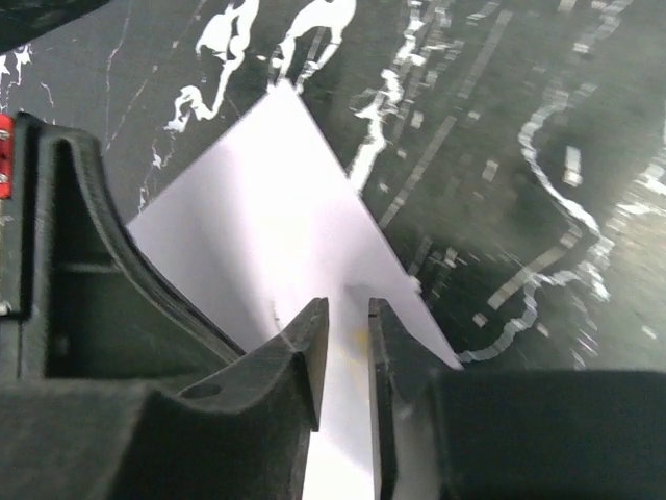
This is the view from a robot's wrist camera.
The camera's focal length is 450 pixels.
Prompt: Give the depth of the spot at pixel <218, 208> relative to the camera. (in cm) A rough figure will do. Digits only.
Response: 19

Prompt: Estimate how far from the lens the spot at pixel <343, 183> is. (in cm) A rough figure will do. Digits only.
Response: 17

Prompt: What depth would a depth sensor at the camera report for the spot at pixel <315, 263> (cm)? A rough figure will do. Digits only.
Response: 18

Prompt: How far is the spot at pixel <207, 334> from me, looking through this camera (cm)? A rough figure will do. Digits only.
Response: 16

Prompt: How much extra distance from the camera does the spot at pixel <197, 57> have compared with the spot at pixel <592, 284> (cm)? A rough figure will do. Digits only.
Response: 6

Prompt: how far away is the spot at pixel <617, 92> from the camera in this shot
(in cm) A rough figure will do. Digits only.
Response: 12

